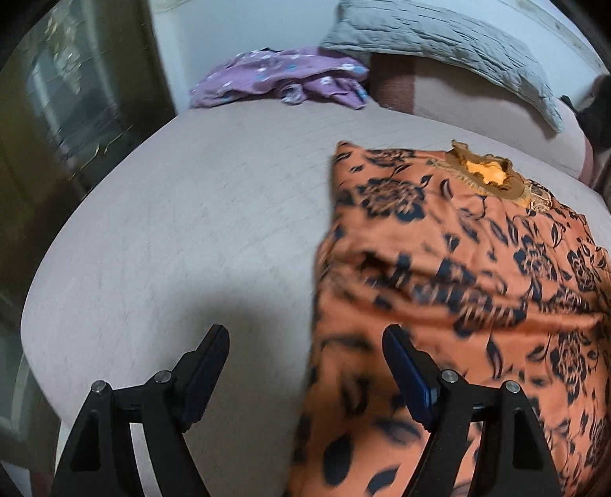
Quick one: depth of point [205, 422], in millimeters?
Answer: 114 mm
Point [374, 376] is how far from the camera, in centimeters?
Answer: 12.1 cm
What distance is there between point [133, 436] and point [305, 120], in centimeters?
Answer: 50.5 cm
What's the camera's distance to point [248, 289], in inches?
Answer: 7.1 in
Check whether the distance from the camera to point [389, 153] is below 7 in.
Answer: No
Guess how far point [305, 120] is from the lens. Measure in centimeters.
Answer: 41.2 cm
